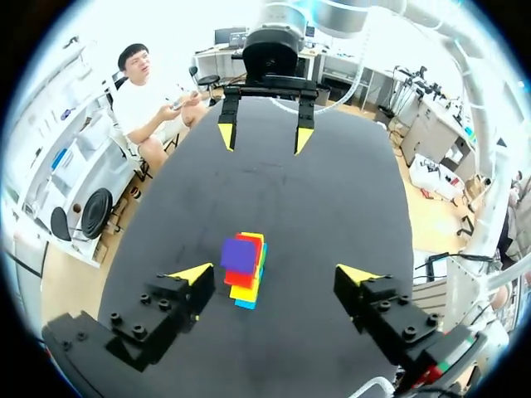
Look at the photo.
Compared to 4.4 centimeters, is the purple cube seen at (238, 253) wider? Nope
